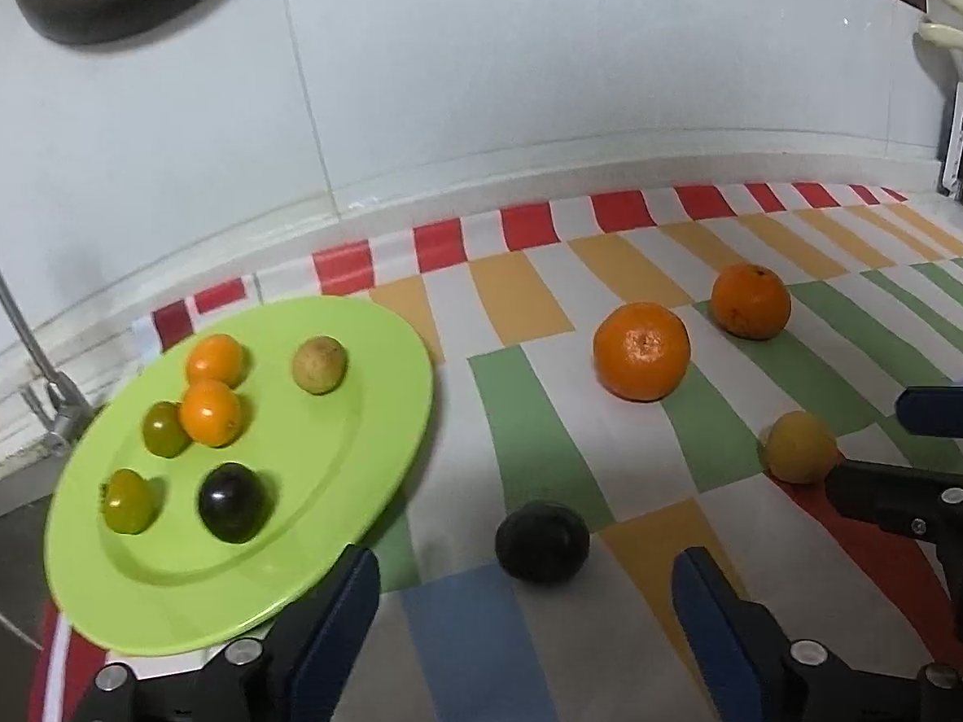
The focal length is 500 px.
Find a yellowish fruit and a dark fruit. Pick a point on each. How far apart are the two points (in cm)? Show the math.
Yellowish fruit: at (799, 441), depth: about 15.8 cm
Dark fruit: at (541, 540), depth: about 14.1 cm
Difference across the image: about 9.6 cm
Depth difference = 15.8 - 14.1 = 1.7 cm
Straight-line distance = sqrt(difference across the image^2 + depth difference^2) = sqrt(9.6^2 + 1.7^2) = 9.7 cm
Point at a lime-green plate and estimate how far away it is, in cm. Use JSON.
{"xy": [334, 456], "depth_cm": 19.6}
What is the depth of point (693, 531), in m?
0.16
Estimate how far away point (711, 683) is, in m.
0.08
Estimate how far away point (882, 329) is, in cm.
23.3
